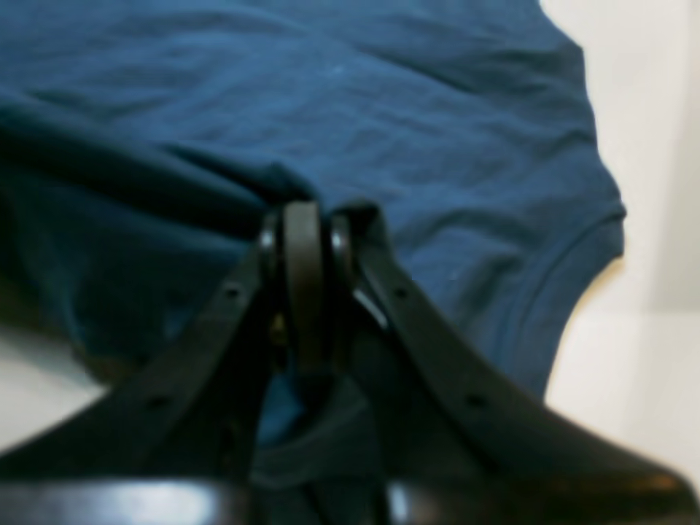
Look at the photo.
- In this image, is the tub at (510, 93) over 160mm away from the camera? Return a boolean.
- not in frame
